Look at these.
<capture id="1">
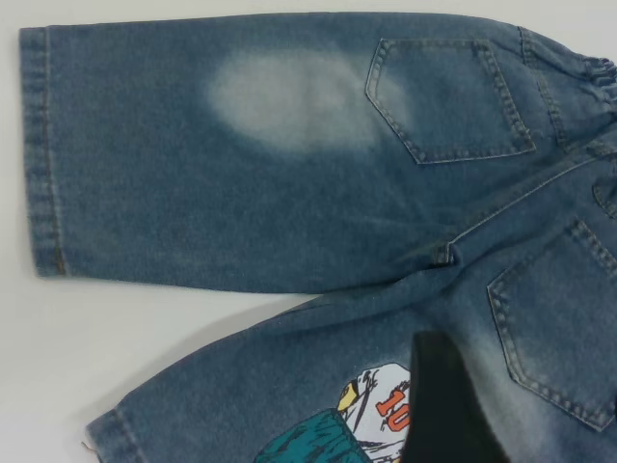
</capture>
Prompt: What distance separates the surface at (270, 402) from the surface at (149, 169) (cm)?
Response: 10.7 centimeters

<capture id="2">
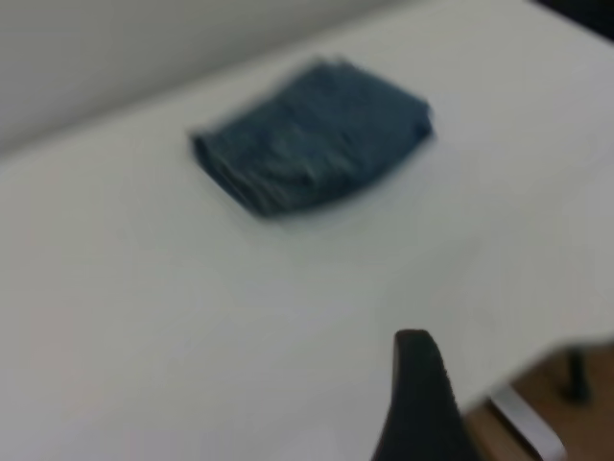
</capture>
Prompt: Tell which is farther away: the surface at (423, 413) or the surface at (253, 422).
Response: the surface at (253, 422)

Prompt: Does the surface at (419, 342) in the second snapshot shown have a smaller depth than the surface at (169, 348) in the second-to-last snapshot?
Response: yes

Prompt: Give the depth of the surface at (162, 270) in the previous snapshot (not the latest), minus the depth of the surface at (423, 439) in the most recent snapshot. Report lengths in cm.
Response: 14.7 centimeters

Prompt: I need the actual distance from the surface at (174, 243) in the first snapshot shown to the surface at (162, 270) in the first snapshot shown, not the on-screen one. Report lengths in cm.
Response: 1.2 centimeters

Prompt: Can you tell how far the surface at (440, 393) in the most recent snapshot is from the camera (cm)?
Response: 10.0 centimeters

